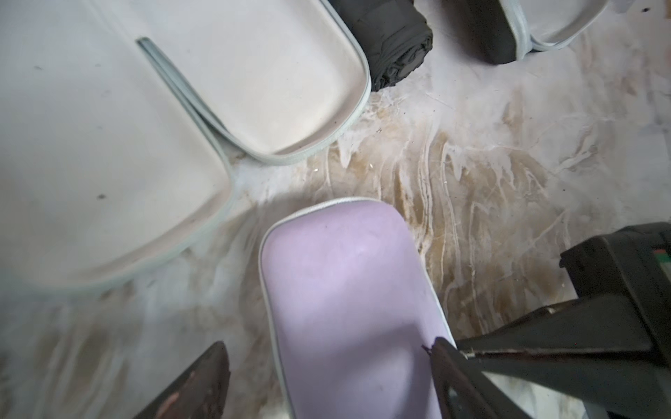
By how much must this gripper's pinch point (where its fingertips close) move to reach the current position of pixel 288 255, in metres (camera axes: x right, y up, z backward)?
(-0.018, 0.036, -0.003)

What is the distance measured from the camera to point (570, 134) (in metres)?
0.240

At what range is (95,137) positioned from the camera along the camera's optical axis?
11.8 centimetres

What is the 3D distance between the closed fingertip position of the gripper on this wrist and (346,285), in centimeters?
2.5

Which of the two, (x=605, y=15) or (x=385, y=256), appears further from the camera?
(x=605, y=15)

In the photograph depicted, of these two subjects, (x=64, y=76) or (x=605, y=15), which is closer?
(x=64, y=76)

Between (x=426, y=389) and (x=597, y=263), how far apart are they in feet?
0.338

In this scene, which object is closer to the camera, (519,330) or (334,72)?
(519,330)

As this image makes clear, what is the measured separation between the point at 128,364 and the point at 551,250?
294 mm

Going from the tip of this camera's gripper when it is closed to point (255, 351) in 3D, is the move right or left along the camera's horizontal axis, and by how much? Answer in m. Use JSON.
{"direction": "left", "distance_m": 0.039}

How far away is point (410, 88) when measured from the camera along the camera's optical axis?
189 millimetres

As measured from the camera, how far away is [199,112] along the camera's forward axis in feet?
0.426

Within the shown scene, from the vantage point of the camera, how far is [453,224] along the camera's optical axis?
0.174 m

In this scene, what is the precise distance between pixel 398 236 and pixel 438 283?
7.2cm

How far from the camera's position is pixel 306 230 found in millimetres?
102

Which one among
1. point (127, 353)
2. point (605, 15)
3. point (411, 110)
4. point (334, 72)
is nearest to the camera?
point (127, 353)

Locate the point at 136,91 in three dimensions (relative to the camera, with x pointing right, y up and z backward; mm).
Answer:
(-106, 65, -128)

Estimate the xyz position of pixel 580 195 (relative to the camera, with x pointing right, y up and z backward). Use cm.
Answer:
(23.8, 2.0, -22.4)

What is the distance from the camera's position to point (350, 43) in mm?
135

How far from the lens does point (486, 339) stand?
0.397 feet

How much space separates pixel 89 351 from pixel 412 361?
0.460 ft

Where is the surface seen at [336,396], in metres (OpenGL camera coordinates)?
(0.002, -0.063, -0.089)

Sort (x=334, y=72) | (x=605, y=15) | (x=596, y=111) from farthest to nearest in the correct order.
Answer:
(x=605, y=15)
(x=596, y=111)
(x=334, y=72)

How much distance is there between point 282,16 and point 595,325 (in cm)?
21.4

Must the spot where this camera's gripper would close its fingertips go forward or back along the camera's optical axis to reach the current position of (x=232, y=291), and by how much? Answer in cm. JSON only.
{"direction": "forward", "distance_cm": 2.8}

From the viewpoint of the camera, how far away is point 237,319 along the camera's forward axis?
0.398ft
